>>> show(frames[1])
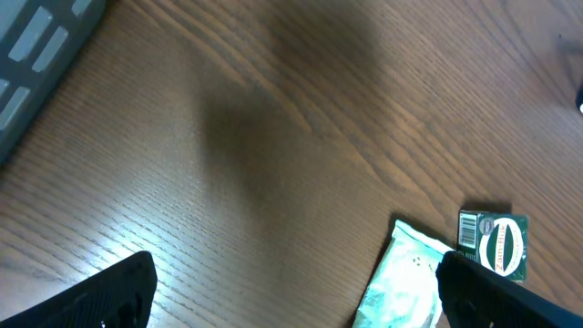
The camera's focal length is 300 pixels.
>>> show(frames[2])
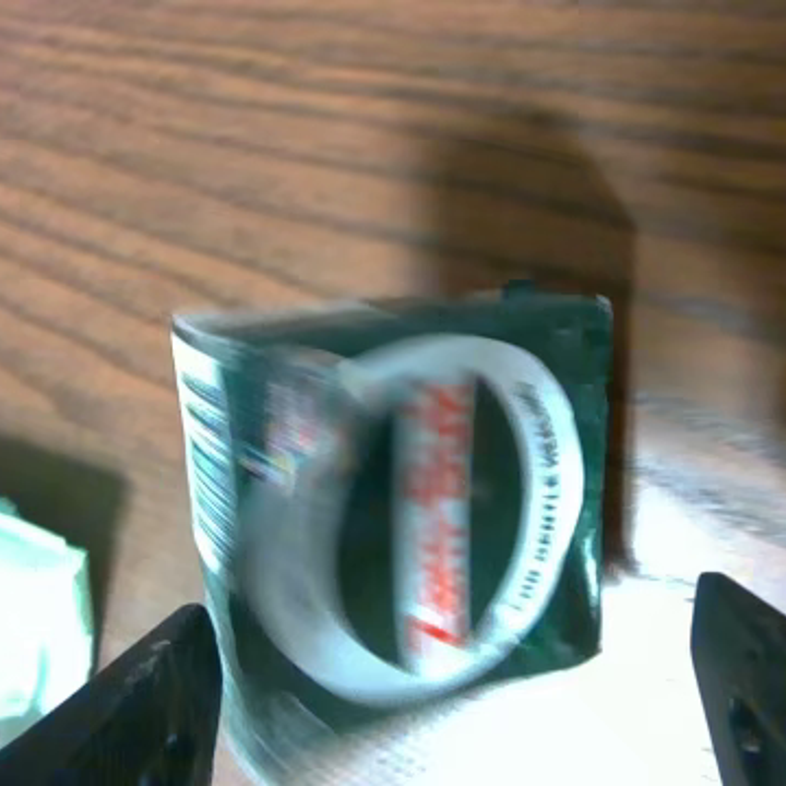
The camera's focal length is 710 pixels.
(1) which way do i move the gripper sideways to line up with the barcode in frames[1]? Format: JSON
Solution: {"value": "right"}
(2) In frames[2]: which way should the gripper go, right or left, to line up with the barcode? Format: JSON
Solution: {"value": "left"}
